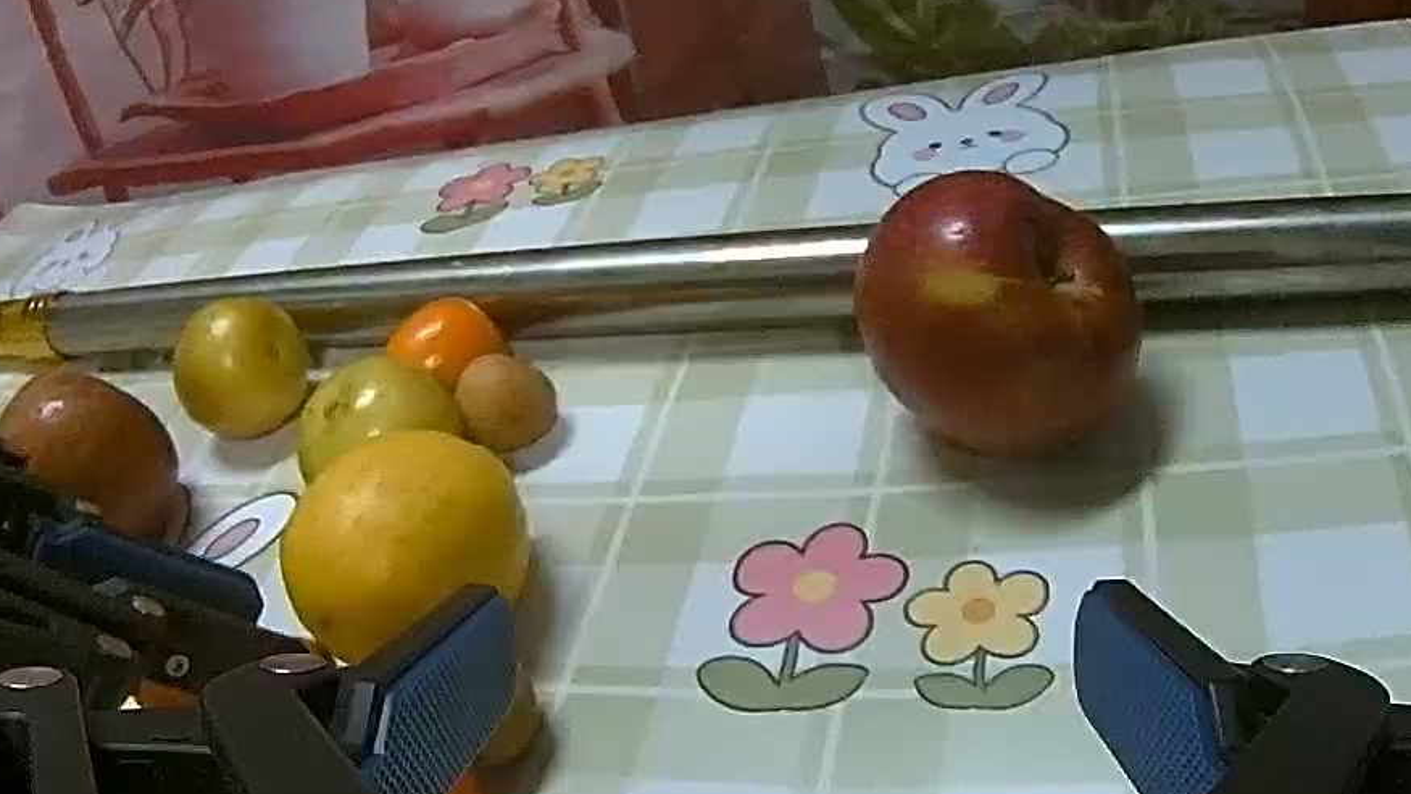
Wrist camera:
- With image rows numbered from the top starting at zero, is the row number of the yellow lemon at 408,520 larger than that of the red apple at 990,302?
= yes
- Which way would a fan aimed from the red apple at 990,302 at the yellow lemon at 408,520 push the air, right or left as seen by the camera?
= left
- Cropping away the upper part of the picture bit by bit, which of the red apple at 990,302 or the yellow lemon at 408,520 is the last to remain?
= the yellow lemon
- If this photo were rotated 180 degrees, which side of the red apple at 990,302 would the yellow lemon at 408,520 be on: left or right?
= right
